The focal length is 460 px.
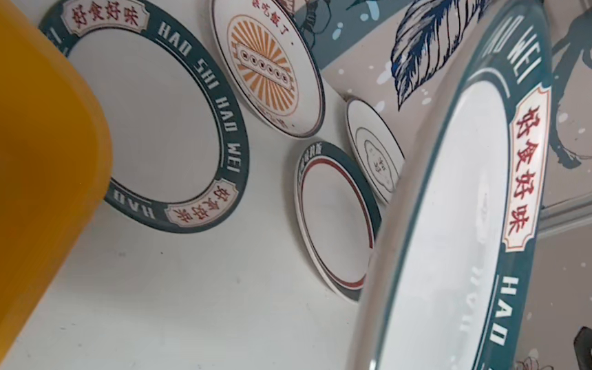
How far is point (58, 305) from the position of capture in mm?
268

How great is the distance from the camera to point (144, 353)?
0.981 ft

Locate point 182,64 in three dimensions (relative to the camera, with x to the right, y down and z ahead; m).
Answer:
(-0.094, -0.096, 0.405)

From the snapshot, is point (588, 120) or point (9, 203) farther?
point (588, 120)

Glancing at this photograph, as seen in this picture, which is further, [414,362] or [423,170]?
[414,362]

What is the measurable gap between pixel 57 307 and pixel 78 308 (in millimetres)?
11

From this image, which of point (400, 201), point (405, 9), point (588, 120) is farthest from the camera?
point (588, 120)

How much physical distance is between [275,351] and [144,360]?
0.402ft

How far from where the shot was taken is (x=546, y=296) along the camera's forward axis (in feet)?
2.822

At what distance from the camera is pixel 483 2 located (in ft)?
1.859

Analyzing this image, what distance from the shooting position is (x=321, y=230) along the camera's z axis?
49.6 cm

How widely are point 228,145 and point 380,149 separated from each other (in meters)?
0.332

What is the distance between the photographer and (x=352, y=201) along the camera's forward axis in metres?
0.568

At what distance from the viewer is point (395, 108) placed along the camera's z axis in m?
0.707

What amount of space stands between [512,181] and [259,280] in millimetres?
255

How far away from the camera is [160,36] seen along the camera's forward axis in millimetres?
392

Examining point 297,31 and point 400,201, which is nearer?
point 400,201

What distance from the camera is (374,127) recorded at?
0.690 m

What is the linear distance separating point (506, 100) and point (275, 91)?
0.369 m

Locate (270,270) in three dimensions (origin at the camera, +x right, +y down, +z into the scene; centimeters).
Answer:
(-2.0, 7.1, 41.8)

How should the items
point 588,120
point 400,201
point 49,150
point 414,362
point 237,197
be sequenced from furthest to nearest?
point 588,120, point 237,197, point 49,150, point 414,362, point 400,201

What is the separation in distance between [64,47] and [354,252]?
347mm

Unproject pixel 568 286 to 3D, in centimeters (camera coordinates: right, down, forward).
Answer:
(52.1, 18.0, 84.1)
